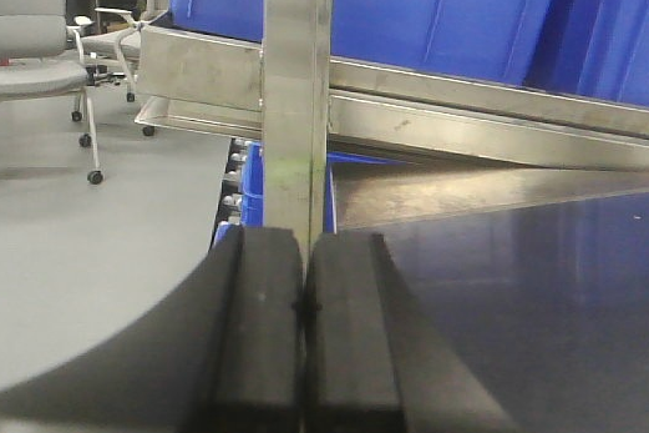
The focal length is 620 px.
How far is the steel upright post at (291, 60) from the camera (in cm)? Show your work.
Physical size ~ 6.5 cm
Edge pixels: (262, 60), (328, 61)
Size in pixels = sqrt((328 - 262)**2 + (61 - 60)**2) = 66 px
Distance from the camera = focal length * physical size / size in pixels = 620 * 6.5 / 66 = 61.1 cm
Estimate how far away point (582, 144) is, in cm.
64.7
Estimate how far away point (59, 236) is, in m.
2.070
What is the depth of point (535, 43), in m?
0.758
